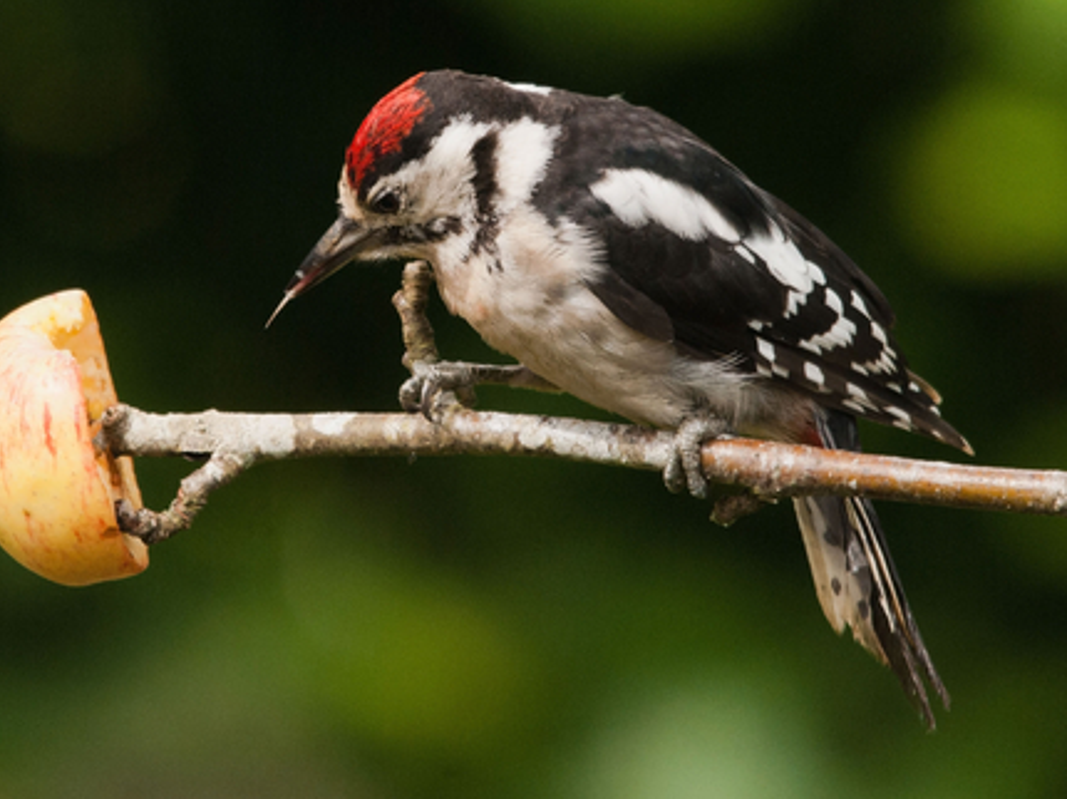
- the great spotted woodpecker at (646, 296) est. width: 7.0 centimetres
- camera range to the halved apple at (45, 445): 39.2 centimetres
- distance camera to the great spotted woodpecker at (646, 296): 46.5 centimetres
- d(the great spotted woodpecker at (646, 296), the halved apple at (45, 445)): 15.7 centimetres
